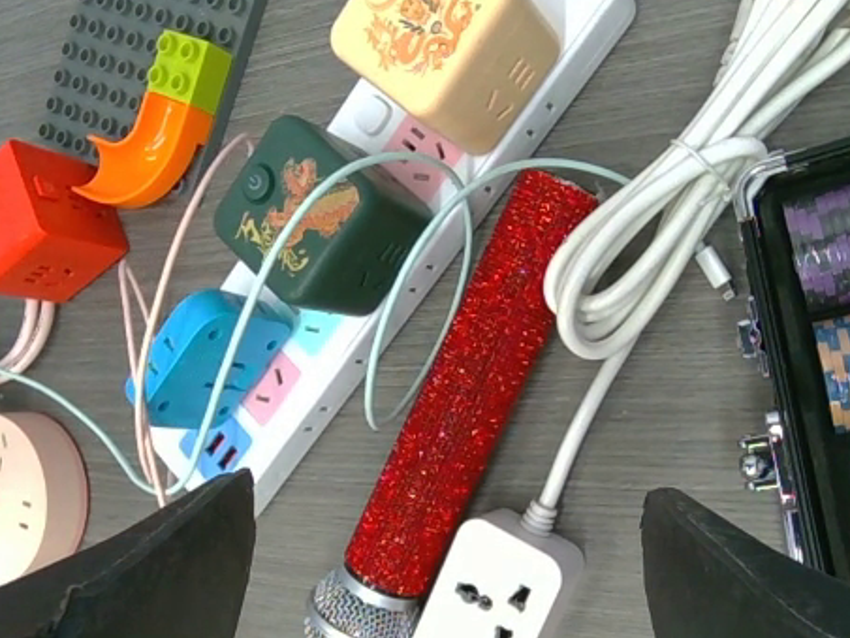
If the camera were centred on the white power strip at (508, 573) and should pan to centre the red glitter microphone, which pan direction would be an error, right or left?
A) right B) left
A) right

Which direction, right or left as seen by the camera, moves the white power strip horizontally farther from the red glitter microphone?
A) right B) left
A) right

